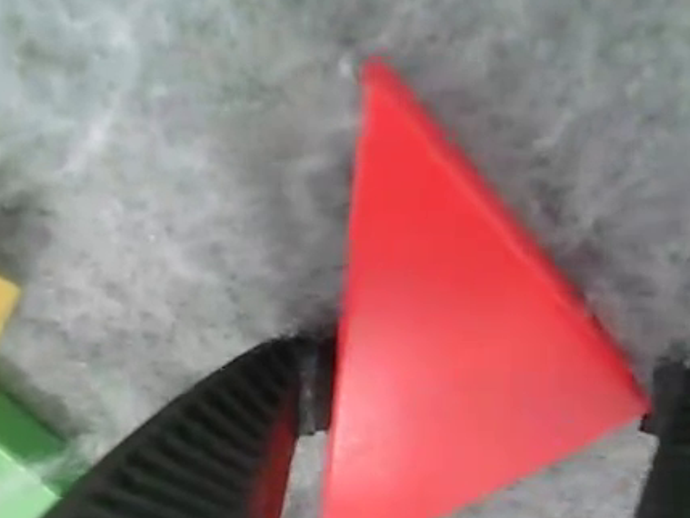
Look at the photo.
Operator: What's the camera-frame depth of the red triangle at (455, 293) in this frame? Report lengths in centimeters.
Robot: About 10.1 centimeters
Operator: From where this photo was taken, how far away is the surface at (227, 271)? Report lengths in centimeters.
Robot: About 11.2 centimeters
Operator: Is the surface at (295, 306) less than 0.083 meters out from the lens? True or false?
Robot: False
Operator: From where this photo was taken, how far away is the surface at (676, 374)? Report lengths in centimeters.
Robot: About 10.8 centimeters
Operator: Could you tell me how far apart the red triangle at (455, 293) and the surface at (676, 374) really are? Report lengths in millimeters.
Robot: About 37 millimeters
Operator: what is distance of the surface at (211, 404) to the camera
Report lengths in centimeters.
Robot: About 10.1 centimeters
